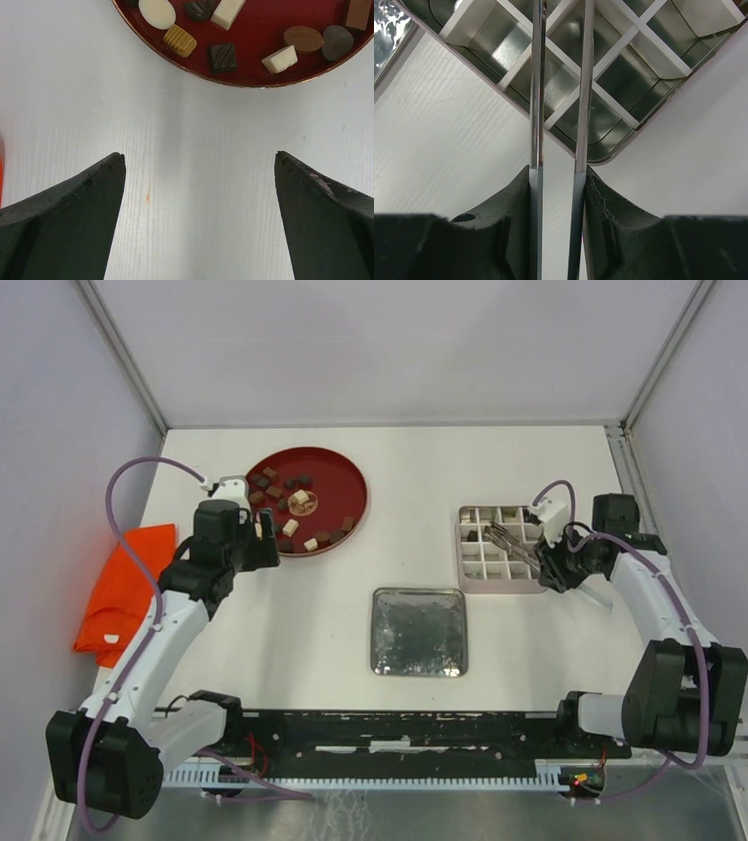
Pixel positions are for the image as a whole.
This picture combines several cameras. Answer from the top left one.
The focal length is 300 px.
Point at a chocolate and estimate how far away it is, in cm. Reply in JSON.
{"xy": [228, 7], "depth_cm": 28.4}
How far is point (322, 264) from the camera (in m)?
0.09
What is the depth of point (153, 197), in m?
0.29
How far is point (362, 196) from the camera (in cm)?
8.9
